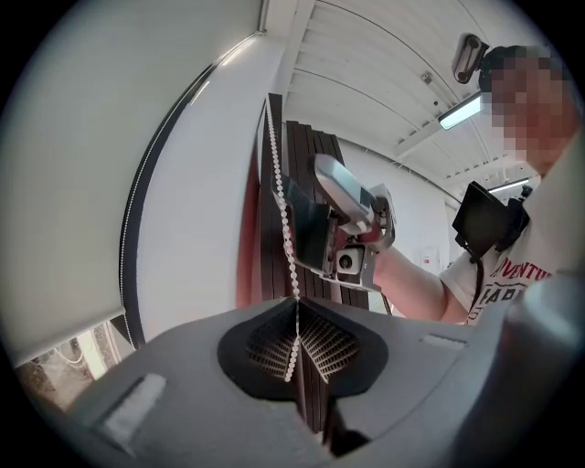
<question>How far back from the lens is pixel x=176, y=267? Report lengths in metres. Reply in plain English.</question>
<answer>Pixel x=176, y=267 is at a depth of 0.245 metres.</answer>
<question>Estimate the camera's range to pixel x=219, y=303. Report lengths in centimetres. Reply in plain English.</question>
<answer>The estimated depth of pixel x=219, y=303 from the camera is 25.6 centimetres.</answer>
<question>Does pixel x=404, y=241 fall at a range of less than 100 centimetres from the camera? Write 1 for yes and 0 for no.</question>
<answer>0</answer>
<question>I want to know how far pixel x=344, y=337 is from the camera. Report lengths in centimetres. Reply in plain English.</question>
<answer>Pixel x=344, y=337 appears at a camera distance of 5.9 centimetres.</answer>
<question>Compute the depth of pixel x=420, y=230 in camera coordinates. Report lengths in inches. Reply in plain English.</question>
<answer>From the lens, pixel x=420, y=230 is about 72.0 inches away.</answer>
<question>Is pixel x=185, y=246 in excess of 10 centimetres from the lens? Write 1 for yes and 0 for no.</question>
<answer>1</answer>
